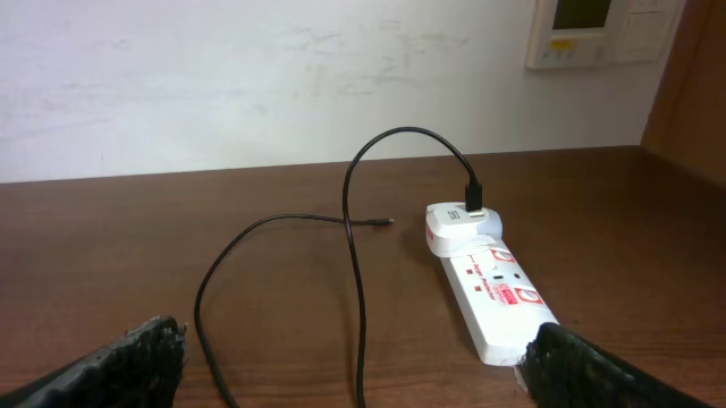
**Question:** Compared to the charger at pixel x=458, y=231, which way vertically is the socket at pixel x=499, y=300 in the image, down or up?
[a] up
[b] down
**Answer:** b

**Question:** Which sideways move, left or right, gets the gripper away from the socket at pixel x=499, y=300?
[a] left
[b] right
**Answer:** a

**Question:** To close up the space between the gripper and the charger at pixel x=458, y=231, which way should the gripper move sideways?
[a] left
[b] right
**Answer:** b

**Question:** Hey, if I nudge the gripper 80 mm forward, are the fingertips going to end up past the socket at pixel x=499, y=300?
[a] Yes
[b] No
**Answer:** b

